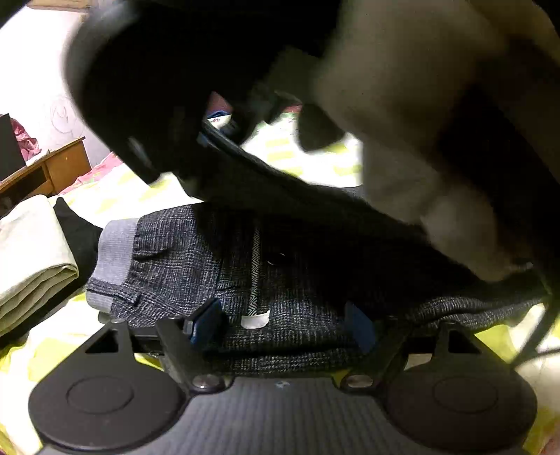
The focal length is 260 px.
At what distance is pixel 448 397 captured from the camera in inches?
1.83

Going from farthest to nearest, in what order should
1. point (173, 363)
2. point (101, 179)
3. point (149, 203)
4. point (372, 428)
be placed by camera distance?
point (101, 179)
point (149, 203)
point (173, 363)
point (372, 428)

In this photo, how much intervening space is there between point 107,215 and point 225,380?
1.310ft

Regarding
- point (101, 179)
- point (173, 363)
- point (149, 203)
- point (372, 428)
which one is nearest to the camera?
point (372, 428)

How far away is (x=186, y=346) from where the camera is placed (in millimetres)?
76

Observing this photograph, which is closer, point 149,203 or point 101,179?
point 149,203

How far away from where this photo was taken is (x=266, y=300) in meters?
0.16

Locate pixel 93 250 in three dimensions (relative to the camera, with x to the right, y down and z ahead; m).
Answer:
(-0.226, 0.009, 0.245)

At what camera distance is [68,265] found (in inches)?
7.68

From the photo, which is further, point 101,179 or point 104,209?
point 101,179

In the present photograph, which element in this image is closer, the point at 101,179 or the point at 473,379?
the point at 473,379

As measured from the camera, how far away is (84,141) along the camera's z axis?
1.61 meters

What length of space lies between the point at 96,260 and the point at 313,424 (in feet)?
0.97

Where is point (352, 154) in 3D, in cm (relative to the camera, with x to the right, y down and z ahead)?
(12.3, -16.1, 44.8)

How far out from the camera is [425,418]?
0.139 ft

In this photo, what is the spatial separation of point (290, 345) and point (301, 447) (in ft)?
0.30

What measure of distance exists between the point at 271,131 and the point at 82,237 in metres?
0.57

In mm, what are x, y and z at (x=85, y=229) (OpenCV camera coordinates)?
(-255, -16, 261)

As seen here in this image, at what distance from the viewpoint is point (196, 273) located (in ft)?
0.56

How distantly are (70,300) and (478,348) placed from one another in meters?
0.31

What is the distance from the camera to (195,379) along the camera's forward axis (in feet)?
0.20

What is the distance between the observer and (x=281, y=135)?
616mm
